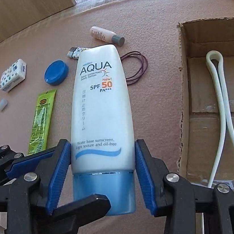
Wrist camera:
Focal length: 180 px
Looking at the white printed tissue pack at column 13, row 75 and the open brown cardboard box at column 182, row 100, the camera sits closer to the open brown cardboard box.
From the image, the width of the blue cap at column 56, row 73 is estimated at 5.0 centimetres.
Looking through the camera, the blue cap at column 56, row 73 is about 31.4 centimetres away.
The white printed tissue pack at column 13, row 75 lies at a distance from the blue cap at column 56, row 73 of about 12.8 centimetres.
